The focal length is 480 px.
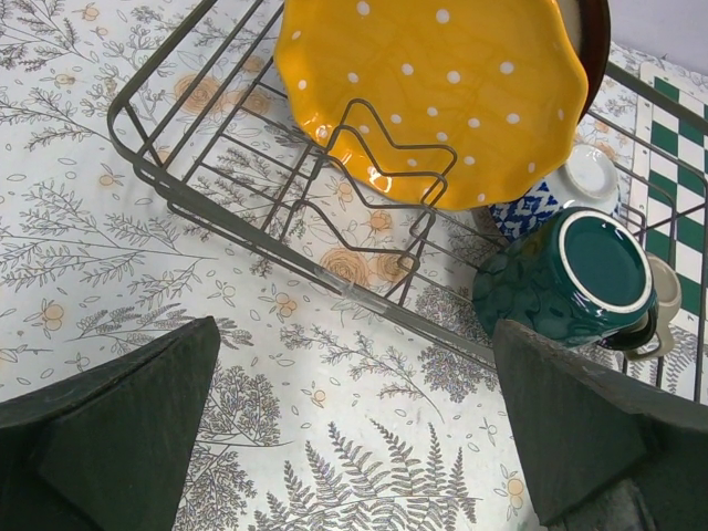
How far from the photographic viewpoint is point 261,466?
11.62 inches

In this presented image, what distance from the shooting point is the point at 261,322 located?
328 millimetres

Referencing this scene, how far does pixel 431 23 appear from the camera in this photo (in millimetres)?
266

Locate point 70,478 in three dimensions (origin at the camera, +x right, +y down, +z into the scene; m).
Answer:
(-0.045, 0.034, 0.075)

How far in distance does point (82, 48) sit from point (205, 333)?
33.8 centimetres

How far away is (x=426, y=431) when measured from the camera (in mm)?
332

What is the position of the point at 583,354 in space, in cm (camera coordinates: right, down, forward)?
(19.3, 7.5, 39.4)

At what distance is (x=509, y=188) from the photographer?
332 mm

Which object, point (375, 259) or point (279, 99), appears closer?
point (375, 259)

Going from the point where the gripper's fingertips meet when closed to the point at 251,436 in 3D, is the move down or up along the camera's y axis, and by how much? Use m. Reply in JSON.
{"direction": "down", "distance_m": 0.088}

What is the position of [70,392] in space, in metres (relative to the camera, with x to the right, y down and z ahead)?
(-0.052, 0.023, 0.086)

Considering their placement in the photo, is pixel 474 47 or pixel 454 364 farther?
pixel 454 364

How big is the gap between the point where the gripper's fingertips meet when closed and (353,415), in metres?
0.191

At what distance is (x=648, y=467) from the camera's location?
0.225 feet

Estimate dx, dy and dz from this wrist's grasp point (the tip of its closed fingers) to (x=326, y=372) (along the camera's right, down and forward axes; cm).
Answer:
(-1.8, 5.3, 17.9)

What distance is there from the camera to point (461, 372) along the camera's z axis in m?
0.356

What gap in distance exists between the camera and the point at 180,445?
119 mm

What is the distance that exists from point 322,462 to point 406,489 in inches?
2.37

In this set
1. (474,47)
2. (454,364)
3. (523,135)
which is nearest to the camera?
(474,47)

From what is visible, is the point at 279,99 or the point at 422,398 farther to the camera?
the point at 279,99

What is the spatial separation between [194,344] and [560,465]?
9.4 cm

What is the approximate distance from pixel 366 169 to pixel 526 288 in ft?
0.496

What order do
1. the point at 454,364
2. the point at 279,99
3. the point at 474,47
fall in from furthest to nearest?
the point at 279,99, the point at 454,364, the point at 474,47

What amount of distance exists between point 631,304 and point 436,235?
0.157m

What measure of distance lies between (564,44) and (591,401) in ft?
0.684

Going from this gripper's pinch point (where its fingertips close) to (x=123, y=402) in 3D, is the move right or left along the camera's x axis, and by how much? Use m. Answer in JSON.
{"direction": "left", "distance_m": 0.044}

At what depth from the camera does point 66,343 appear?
11.40 inches
